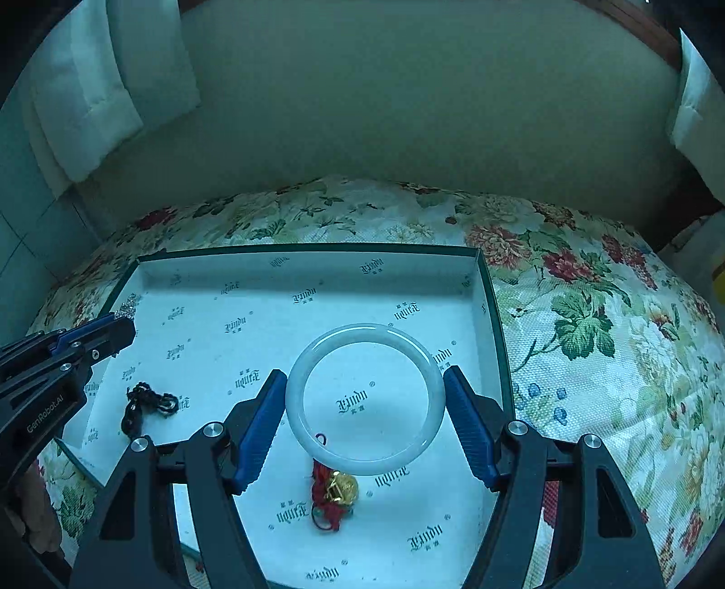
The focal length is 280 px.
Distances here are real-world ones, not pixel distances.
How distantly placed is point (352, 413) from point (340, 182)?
281mm

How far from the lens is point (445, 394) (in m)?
0.111

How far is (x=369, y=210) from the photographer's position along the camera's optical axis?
28.2 centimetres

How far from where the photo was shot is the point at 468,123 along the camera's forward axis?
314mm

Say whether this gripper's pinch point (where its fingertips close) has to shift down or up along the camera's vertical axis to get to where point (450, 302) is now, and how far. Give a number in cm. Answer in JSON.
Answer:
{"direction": "up", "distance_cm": 3.7}

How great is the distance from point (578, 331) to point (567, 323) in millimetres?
12

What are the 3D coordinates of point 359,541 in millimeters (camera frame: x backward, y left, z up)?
(-106, 4, -124)

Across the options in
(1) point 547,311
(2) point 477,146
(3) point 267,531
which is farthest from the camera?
(2) point 477,146

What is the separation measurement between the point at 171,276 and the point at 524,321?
32.5 centimetres

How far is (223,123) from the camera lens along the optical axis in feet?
1.068

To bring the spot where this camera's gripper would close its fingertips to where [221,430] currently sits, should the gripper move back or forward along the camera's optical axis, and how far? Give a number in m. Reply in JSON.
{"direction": "back", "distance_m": 0.057}

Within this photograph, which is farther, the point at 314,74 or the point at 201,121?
the point at 201,121

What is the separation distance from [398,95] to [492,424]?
388 mm

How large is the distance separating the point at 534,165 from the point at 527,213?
0.411 ft

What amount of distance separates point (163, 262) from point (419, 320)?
0.247 metres

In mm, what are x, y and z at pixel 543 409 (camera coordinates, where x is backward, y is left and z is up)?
(-141, -113, -67)

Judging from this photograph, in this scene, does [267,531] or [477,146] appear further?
[477,146]

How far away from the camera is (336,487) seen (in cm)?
11.8

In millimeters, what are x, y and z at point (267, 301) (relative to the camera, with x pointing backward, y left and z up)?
(-210, 78, 1)

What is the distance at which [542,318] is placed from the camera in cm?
18.3

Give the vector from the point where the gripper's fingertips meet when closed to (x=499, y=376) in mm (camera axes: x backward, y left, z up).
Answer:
(-3, -70, -2)

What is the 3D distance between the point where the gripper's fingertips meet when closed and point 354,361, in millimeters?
46

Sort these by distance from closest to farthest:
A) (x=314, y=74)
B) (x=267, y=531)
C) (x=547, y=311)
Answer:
(x=267, y=531) < (x=547, y=311) < (x=314, y=74)

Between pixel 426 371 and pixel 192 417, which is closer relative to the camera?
pixel 426 371

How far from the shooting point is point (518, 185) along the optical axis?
14.62 inches

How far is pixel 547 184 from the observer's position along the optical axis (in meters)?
0.356

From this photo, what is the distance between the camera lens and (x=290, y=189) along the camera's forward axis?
13.27 inches
